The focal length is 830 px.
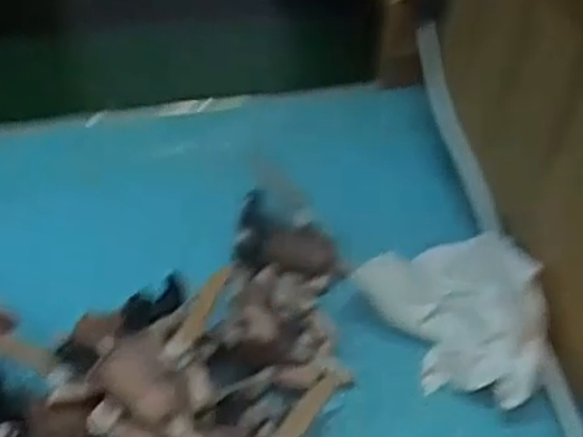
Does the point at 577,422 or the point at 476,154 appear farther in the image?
the point at 476,154

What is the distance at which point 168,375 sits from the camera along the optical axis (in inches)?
11.49

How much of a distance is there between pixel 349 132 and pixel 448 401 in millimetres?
187

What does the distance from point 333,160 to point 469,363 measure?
16.4 cm

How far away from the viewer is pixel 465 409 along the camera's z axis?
0.343m

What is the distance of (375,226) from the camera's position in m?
0.437

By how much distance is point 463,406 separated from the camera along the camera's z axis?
344mm

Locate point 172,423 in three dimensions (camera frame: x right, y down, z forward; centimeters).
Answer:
(-4.1, 7.1, 28.6)

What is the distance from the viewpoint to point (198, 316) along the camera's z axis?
30.6 cm

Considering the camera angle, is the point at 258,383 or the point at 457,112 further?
the point at 457,112

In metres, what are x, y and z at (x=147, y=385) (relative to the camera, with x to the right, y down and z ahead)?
(-0.050, 0.058, 0.290)

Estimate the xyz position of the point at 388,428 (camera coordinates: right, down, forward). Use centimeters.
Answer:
(3.9, 8.5, 33.6)

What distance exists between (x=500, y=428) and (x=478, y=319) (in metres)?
0.045

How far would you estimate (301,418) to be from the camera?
31.2 centimetres

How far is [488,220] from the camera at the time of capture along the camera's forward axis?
39.3 centimetres

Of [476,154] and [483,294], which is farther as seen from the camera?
[476,154]

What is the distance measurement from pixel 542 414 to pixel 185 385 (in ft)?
0.491

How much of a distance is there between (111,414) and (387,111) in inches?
10.32

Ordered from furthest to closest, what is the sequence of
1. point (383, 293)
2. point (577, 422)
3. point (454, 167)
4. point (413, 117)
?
point (413, 117) > point (454, 167) > point (383, 293) > point (577, 422)

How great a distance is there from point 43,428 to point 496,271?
0.190 meters

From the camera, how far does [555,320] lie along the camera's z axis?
34.1cm

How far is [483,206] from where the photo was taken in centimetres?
39.7

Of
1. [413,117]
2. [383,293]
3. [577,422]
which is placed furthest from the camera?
[413,117]
